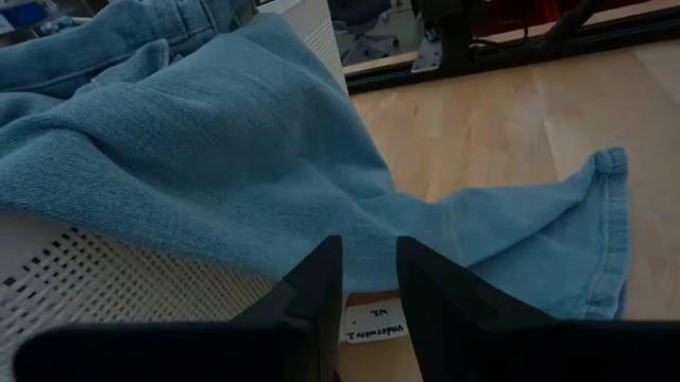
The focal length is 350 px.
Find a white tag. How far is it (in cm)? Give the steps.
Pixel: (374, 319)
Endpoints: (371, 304), (377, 339)
Size in the image = √((377 − 371)² + (339 − 304)²) = 36 px
True size ≈ 3.1 cm
Depth = focal length × true size ÷ size in the image = 350 × 3.1 ÷ 36 = 30.1 cm
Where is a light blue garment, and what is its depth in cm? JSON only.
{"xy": [187, 144], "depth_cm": 13.6}
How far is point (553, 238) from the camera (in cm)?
27.8
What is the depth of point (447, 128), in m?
0.480
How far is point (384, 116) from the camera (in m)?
0.572
